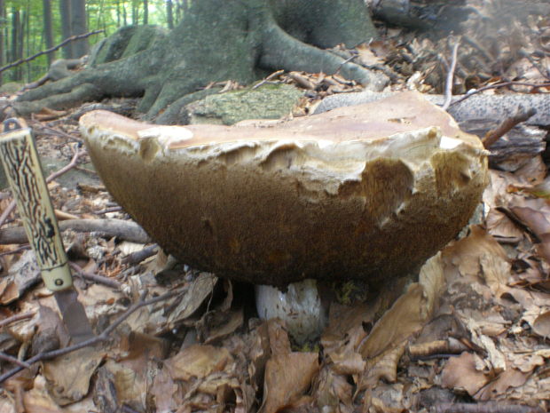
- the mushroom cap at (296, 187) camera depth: 33cm.
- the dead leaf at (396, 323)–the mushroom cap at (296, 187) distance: 14cm.
